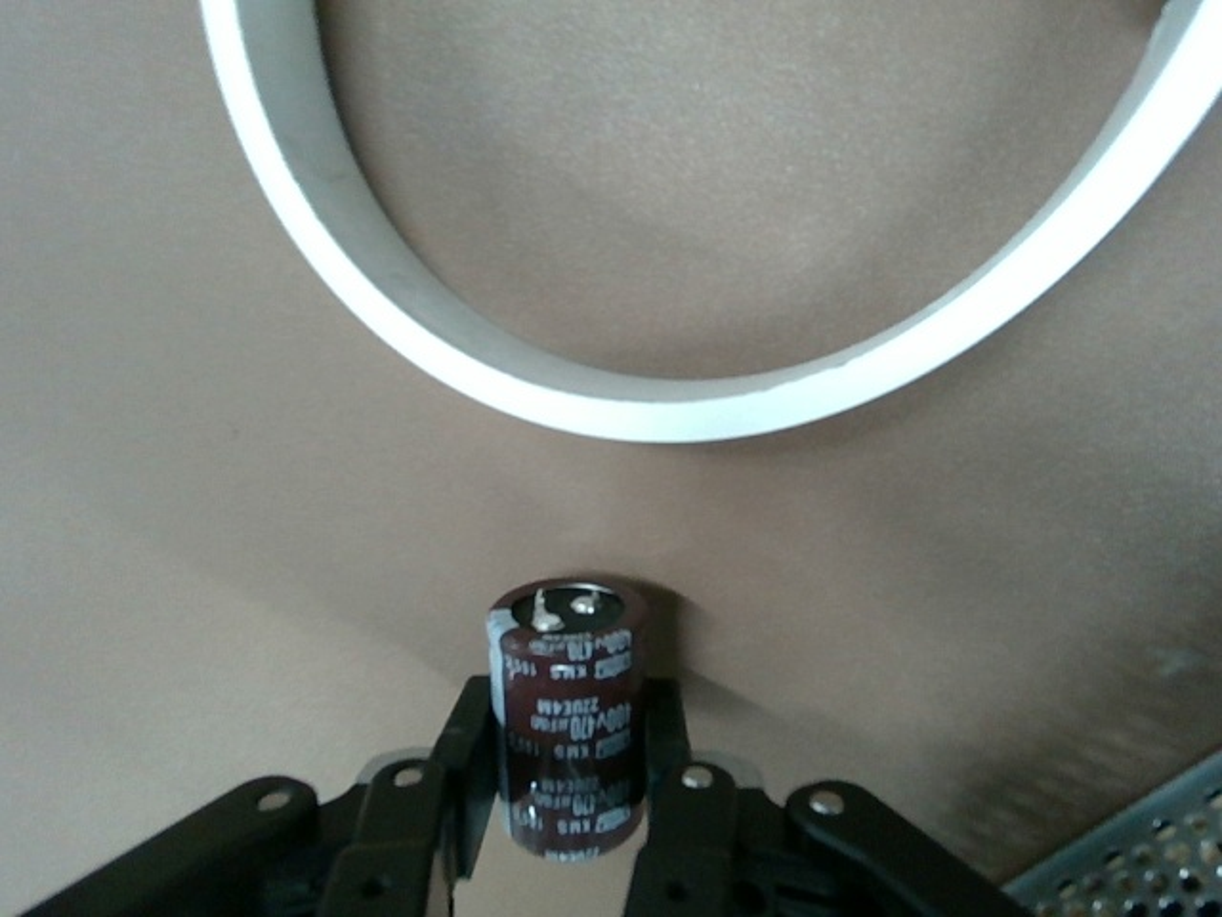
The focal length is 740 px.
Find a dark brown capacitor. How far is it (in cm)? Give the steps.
Location: (564, 660)
Edge pixels: (568, 579), (568, 860)
Size in pixels = 860 − 579 = 281 px
Real size ≈ 5.3 cm
Depth = focal length × real size ÷ size in pixels = 740 × 5.3 ÷ 281 = 14.0 cm
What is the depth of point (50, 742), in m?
0.23
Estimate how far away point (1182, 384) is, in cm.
12.1
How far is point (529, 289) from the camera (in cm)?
14.9
